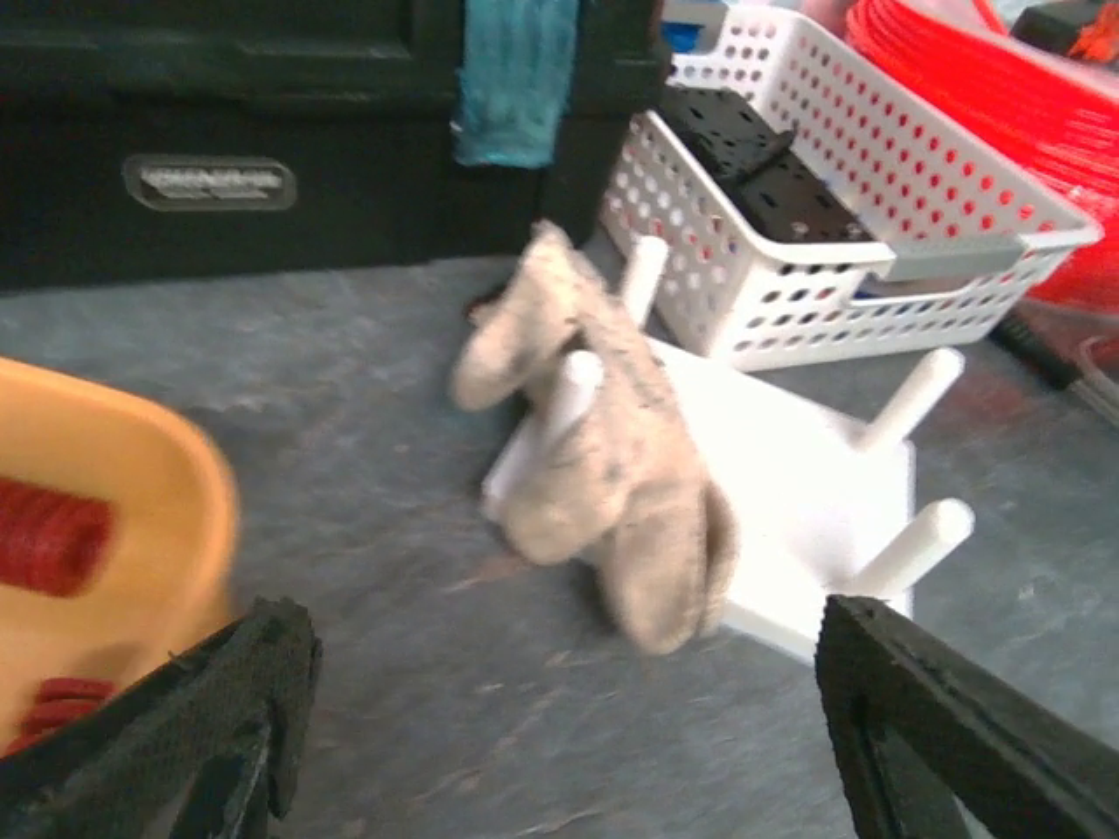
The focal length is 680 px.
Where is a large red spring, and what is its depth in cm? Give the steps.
Pixel: (53, 532)
Opposite edges: (35, 589), (58, 492)
Apparent size = sqrt((58 - 35)^2 + (589 - 492)^2) = 100 px
Physical size ≈ 3.0 cm
Distance from the camera = focal length * physical size / apparent size = 680 * 3.0 / 100 = 20.4 cm
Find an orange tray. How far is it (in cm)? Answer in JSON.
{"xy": [83, 437], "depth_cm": 20.5}
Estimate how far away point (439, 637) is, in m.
0.231
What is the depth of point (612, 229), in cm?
40.1
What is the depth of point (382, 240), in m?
0.342
